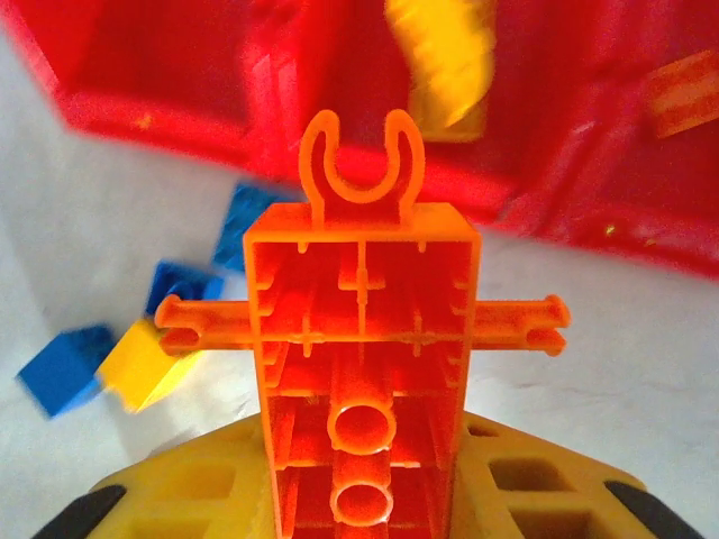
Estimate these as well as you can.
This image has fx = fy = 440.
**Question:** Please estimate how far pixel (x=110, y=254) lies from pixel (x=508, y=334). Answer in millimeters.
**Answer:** 259 mm

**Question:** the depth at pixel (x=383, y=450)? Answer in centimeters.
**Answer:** 7.2 cm

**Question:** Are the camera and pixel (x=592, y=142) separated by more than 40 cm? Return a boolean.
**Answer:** false

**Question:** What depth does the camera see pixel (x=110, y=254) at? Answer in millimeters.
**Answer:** 262 mm

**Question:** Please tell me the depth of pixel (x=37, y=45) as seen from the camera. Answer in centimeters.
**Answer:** 19.4 cm

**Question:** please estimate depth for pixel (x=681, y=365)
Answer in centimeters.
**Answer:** 22.1 cm

